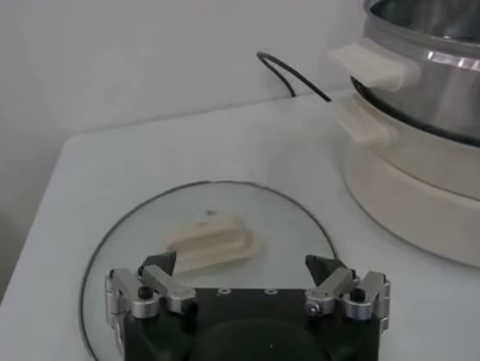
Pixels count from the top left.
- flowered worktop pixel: No flowered worktop in this image
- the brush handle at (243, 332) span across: Not in frame
